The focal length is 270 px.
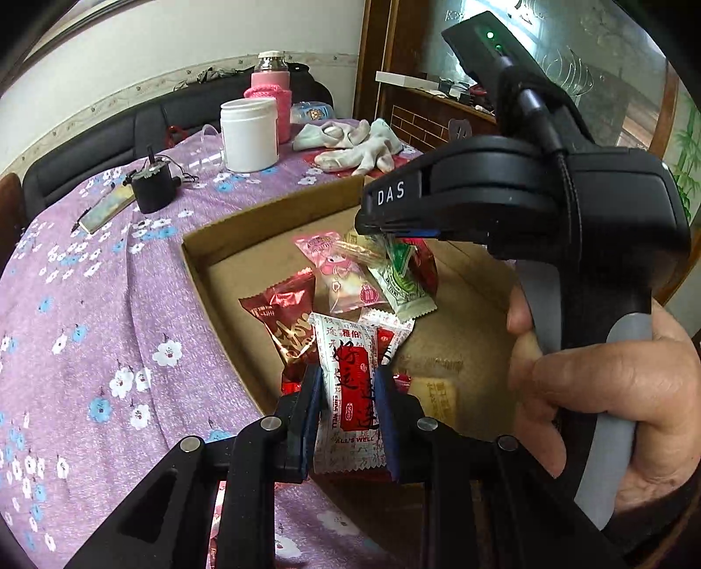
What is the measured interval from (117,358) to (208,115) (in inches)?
52.35

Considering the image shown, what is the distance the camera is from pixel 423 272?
20.8 cm

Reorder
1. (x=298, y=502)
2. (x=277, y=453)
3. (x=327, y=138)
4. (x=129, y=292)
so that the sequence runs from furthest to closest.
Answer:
(x=327, y=138) > (x=129, y=292) > (x=298, y=502) > (x=277, y=453)

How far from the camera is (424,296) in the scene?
199mm

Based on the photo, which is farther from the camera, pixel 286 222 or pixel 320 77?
pixel 320 77

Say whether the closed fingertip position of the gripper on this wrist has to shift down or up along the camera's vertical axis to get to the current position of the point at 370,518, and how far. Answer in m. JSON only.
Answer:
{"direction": "down", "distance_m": 0.086}

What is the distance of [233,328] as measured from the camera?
0.605 feet

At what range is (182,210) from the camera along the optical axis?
0.275 metres

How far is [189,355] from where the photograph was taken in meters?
0.168

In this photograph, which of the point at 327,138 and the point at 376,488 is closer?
the point at 376,488

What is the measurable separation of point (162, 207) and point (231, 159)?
0.123 m

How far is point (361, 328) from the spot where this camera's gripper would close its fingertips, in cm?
2.3

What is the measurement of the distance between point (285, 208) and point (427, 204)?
0.650ft

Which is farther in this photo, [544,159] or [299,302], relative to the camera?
[299,302]

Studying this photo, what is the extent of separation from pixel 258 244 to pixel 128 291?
0.455 ft

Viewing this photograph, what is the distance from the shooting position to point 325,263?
20.3 cm

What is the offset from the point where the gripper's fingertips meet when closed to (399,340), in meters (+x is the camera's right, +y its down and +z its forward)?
(0.036, -0.009, 0.048)

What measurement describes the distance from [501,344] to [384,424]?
156mm

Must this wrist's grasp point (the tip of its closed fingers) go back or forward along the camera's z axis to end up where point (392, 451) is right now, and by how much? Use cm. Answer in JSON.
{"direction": "back", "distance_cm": 5.8}

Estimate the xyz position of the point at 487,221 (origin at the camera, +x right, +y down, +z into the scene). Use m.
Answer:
(0.040, -0.023, 0.067)

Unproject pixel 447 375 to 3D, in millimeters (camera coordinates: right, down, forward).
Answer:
(69, 50, 170)

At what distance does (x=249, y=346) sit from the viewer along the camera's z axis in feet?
0.579

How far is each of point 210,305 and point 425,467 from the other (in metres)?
0.174

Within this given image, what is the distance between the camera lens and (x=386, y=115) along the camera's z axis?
1134 mm

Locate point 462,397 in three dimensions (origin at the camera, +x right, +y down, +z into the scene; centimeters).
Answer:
(7.9, 6.5, 16.3)

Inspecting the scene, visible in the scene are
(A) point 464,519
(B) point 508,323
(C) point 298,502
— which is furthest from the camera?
(C) point 298,502

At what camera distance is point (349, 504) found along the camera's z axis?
11.8cm
